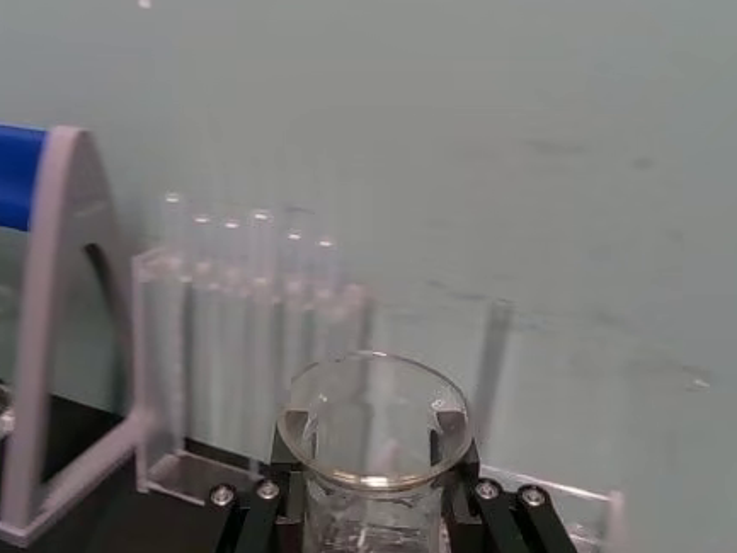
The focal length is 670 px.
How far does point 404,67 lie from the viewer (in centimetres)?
42.2

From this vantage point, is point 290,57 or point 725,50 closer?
point 725,50

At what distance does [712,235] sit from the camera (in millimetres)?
392

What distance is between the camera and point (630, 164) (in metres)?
0.394

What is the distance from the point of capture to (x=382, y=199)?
456mm

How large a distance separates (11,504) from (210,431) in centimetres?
16.3

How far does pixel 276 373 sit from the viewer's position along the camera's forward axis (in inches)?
20.64

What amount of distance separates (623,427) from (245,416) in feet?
0.933

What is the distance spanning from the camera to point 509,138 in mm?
413

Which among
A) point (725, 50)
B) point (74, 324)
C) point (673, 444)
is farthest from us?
point (74, 324)

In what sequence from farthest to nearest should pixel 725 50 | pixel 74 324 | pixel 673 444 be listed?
1. pixel 74 324
2. pixel 673 444
3. pixel 725 50

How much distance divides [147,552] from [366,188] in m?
0.286

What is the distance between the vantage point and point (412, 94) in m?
0.425

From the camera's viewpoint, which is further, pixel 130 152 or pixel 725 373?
pixel 130 152

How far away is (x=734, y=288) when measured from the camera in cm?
39.7

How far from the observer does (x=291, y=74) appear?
450 millimetres

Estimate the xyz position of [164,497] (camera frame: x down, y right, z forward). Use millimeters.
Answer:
(165, -153, 507)

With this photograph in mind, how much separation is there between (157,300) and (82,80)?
192 mm

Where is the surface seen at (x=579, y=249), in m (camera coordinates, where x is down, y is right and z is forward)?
(-0.017, 0.130, 0.421)

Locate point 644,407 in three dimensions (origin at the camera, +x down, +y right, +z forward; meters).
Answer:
(0.083, 0.175, 0.438)

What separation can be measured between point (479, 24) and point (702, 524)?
1.144ft

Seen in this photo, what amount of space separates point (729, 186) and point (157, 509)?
435 mm
